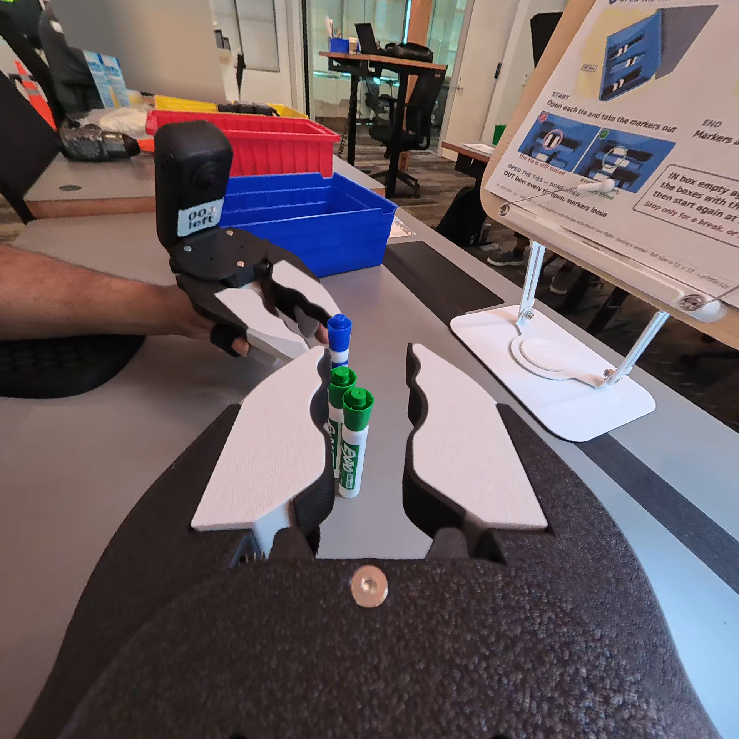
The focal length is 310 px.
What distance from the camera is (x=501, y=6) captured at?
3918 mm

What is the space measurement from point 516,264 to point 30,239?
2.644 meters

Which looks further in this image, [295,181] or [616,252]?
[295,181]

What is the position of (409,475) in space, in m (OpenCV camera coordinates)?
(0.009, 0.025, 0.072)

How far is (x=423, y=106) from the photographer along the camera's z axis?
9.802ft

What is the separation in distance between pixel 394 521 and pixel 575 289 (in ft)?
6.887

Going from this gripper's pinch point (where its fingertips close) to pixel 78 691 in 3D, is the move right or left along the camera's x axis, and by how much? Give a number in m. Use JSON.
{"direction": "left", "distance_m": 0.040}

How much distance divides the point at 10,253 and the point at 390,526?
0.430 metres

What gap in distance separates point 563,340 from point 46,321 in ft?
1.971

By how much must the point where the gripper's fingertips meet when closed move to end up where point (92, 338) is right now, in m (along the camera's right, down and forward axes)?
(-0.297, -0.025, 0.190)

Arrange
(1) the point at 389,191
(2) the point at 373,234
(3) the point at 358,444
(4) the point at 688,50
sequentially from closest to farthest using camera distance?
1. (3) the point at 358,444
2. (4) the point at 688,50
3. (2) the point at 373,234
4. (1) the point at 389,191

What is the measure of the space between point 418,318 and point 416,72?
3402 mm

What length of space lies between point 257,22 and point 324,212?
6.937 meters

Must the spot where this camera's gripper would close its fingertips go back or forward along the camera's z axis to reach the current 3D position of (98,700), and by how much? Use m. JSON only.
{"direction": "back", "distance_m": 0.105}

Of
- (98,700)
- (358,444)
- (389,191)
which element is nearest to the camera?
(98,700)

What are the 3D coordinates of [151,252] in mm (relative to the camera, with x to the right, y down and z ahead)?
(-368, -198, 524)

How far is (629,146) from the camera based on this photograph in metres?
0.257

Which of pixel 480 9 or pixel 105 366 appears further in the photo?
pixel 480 9

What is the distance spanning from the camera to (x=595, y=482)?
0.944ft

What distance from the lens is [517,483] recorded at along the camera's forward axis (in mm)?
70

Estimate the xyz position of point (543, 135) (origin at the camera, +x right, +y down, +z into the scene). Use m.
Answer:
(0.173, -0.233, 0.308)

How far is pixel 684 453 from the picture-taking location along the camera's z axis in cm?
32.0

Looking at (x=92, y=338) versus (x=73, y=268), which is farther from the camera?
(x=92, y=338)

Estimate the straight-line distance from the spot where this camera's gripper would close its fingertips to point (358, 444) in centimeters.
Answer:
8.4

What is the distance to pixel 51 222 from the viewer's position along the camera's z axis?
572 mm

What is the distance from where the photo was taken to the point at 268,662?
42 millimetres

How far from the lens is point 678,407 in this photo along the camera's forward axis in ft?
1.215
